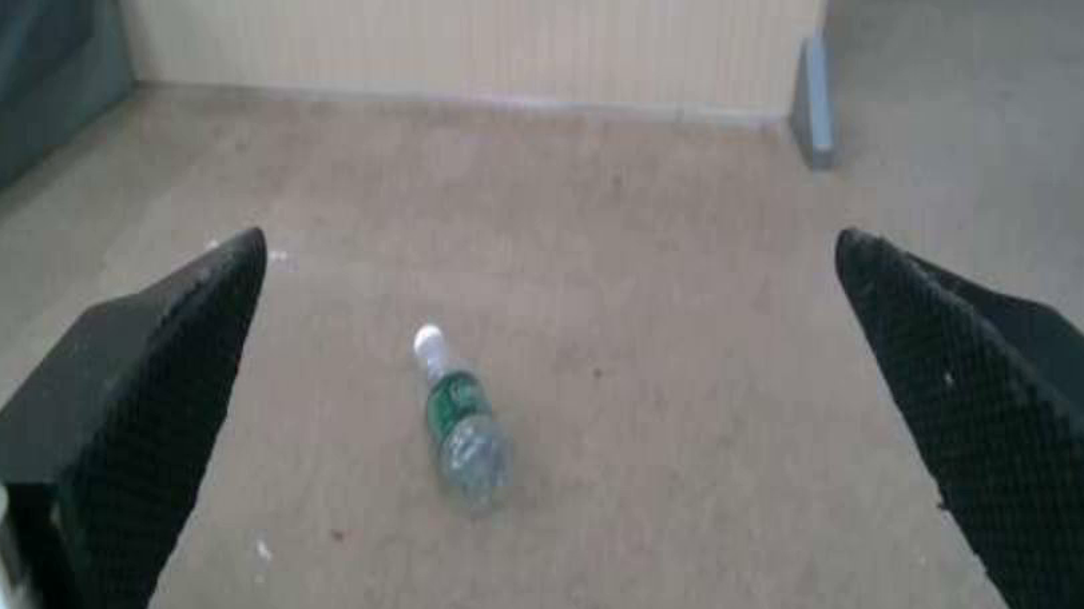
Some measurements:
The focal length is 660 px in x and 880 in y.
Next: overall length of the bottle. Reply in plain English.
It's 170mm long.
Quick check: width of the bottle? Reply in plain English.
Best guess: 52mm.
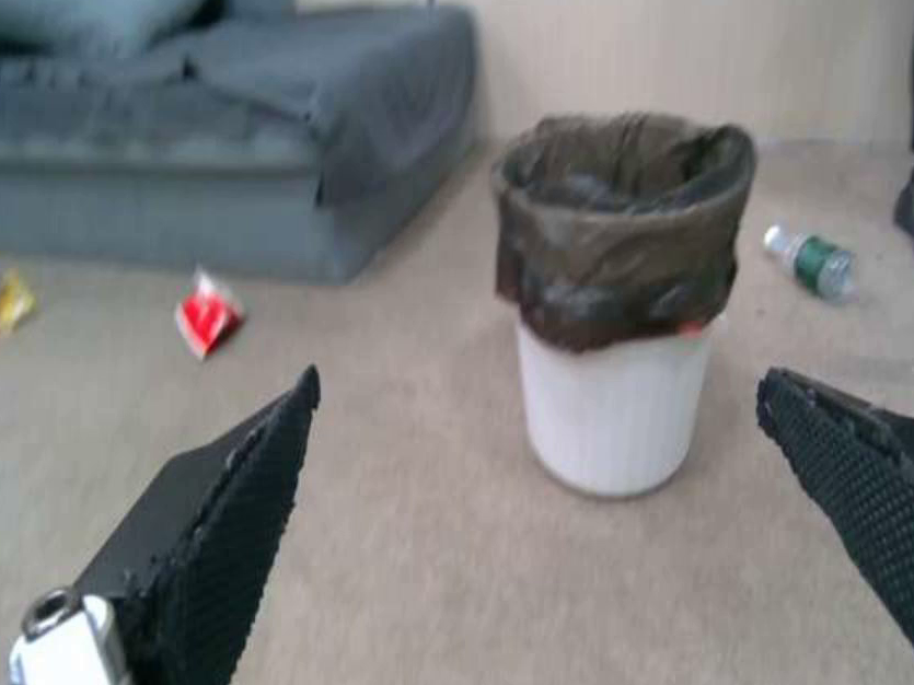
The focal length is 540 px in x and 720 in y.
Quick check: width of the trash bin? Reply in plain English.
Best guess: 227mm.
